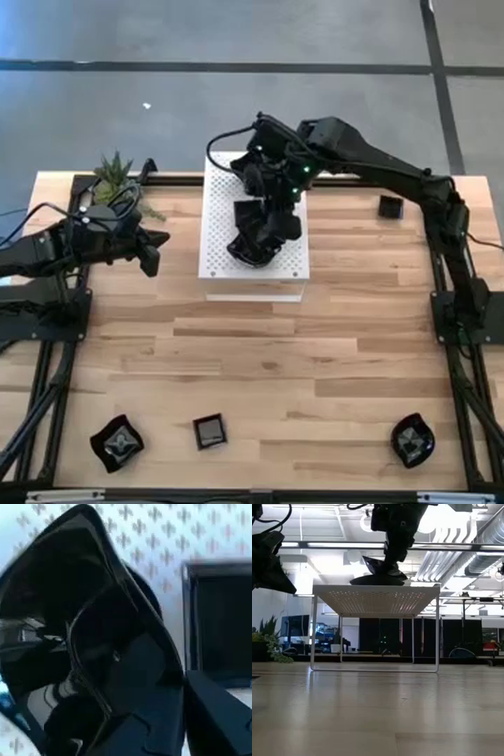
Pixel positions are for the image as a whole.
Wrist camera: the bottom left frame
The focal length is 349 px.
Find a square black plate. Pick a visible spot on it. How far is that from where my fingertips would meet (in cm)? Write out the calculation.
Where the fingertips would meet: pixel (186, 682), depth ≈ 10.9 cm
Square black plate: pixel (249, 623), depth ≈ 17.5 cm
Ahead = object depth - fingertip depth = 17.5 - 10.9 = 6.6 cm
Right of the fingertips ≈ 3.8 cm
Down from the fingertips ≈ -1.8 cm
Total distance = √(ahead² + right² + down²) = √(6.6² + 3.8² + (-1.8)²) = 7.8 cm
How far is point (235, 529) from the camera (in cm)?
19.0
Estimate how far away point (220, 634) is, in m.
0.174
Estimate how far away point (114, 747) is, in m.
0.060
